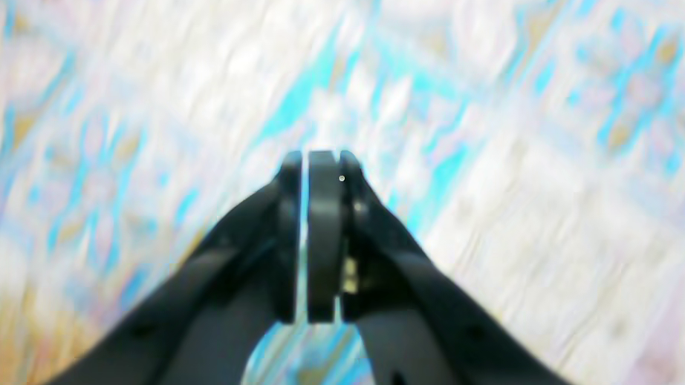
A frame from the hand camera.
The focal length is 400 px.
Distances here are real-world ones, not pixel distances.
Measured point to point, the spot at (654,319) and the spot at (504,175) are 8 centimetres apart.
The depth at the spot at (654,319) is 17 centimetres.
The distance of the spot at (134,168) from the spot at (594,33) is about 22 centimetres.
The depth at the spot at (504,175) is 18 centimetres.
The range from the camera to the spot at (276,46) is 19 centimetres.
